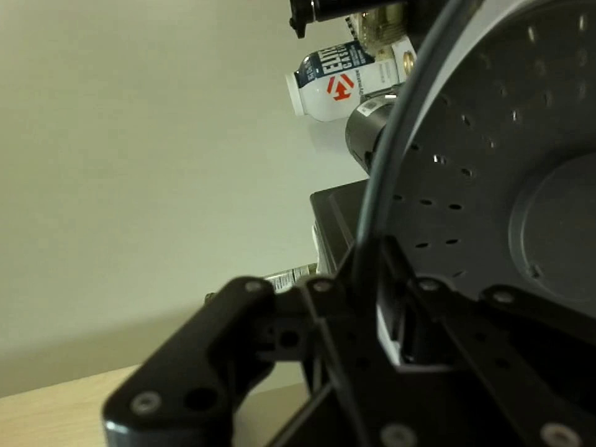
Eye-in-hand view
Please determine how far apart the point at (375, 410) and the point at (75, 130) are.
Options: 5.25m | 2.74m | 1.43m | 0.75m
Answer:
1.43m
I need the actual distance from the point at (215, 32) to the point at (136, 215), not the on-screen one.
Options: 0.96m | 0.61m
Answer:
0.61m
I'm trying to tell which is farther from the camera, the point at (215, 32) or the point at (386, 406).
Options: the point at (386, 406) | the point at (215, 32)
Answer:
the point at (215, 32)
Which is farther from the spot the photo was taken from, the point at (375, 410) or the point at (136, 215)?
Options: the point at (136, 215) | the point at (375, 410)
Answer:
the point at (136, 215)
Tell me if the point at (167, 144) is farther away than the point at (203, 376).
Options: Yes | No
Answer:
Yes
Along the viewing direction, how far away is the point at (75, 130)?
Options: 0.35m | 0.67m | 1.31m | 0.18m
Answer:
1.31m
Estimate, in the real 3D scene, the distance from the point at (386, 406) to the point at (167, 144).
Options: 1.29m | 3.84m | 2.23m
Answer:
1.29m
